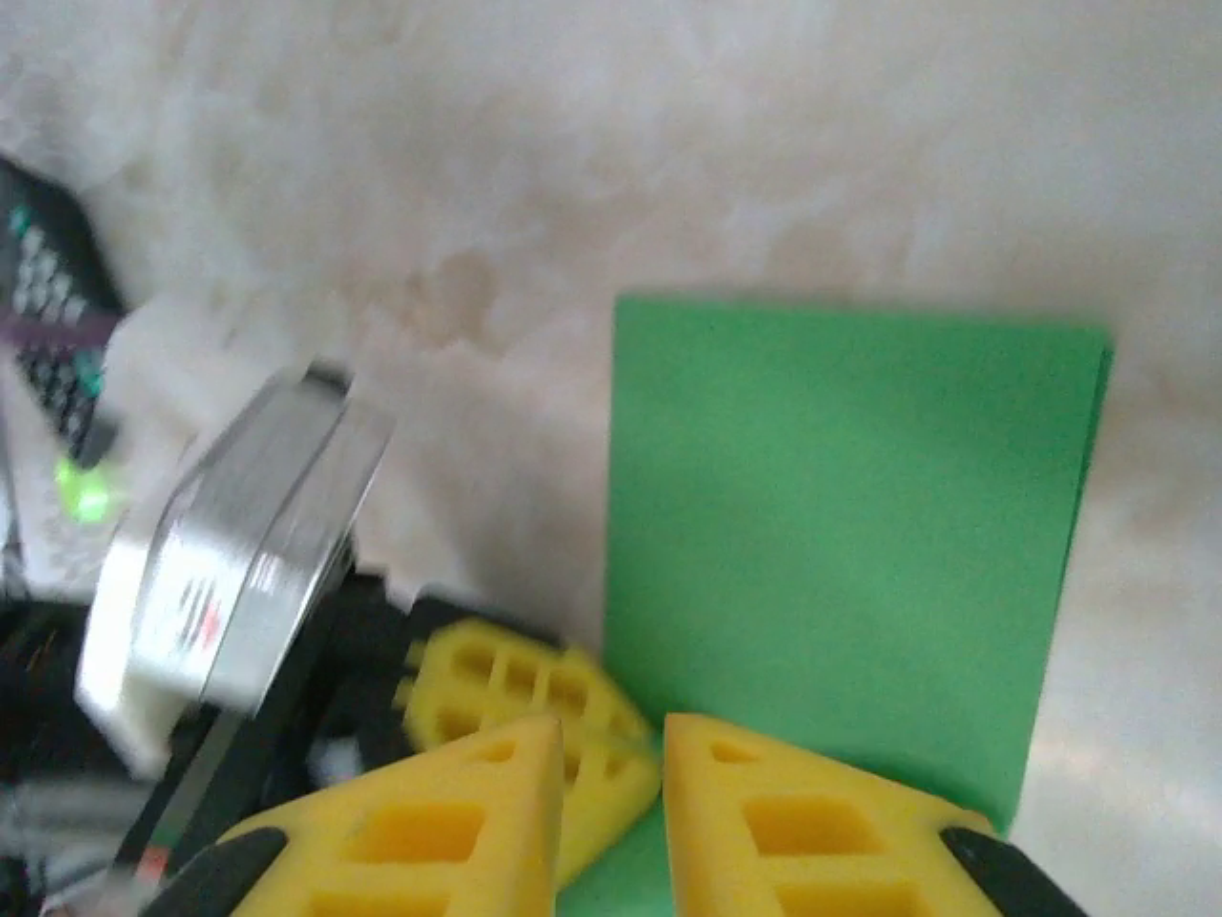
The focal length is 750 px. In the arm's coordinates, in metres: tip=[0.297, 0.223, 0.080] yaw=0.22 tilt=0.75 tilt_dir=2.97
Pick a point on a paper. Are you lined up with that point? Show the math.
Paper: at (862, 537)
Going straight down, the gripper lands at: (855, 590)
Error right in the picture ≈ 0.000 m
Error up in the picture ≈ 0.011 m
Picture right, in the arm's axes = (cos(yaw), sin(yaw)) = (cos(0.22), sin(0.22)) = (0.976, 0.218)
Picture up, in the arm's axes = (-sin(yaw), cos(yaw)) = (-0.218, 0.976)
Move = error right × picture right + error up × picture up = 0.000 × (0.976, 0.218) + 0.011 × (-0.218, 0.976) = (-0.002, 0.011) m
Goal = tip + move = (0.297, 0.223) + (-0.002, 0.011) = (0.295, 0.234) m
Length of the move = √((-0.002)² + 0.011²) = 0.011 m
Lined up (within 0.02 m)? 0.011 < 0.02, so yes
